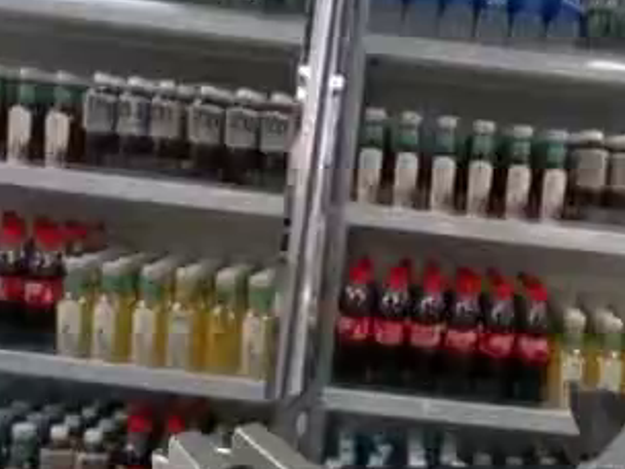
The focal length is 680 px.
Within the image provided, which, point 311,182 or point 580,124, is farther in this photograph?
point 580,124

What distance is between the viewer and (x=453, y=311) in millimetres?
1314

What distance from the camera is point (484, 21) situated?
139.2 centimetres

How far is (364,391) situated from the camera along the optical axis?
1.29 m

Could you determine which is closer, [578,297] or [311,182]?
[311,182]

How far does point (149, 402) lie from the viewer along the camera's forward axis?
154.4 centimetres

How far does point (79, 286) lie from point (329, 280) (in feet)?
1.62

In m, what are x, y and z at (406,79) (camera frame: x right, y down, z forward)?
(0.210, -0.342, 1.508)

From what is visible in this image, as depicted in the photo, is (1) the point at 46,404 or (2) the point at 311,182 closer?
(2) the point at 311,182

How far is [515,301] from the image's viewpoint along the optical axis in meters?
1.32

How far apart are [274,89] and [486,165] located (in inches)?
22.72

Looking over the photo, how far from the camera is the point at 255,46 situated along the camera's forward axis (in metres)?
1.49

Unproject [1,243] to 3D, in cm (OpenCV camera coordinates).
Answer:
(-60.5, 2.1, 145.6)

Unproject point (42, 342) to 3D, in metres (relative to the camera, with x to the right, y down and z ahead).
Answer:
(-0.526, 0.215, 1.438)

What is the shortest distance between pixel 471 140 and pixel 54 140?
32.90 inches

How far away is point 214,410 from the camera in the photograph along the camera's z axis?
154.7 centimetres

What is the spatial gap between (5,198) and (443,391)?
3.794 ft

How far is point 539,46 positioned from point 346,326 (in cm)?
70.3

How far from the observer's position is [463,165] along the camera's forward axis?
1.37 metres

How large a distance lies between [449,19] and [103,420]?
109.5cm

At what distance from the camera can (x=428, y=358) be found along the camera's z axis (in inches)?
51.95
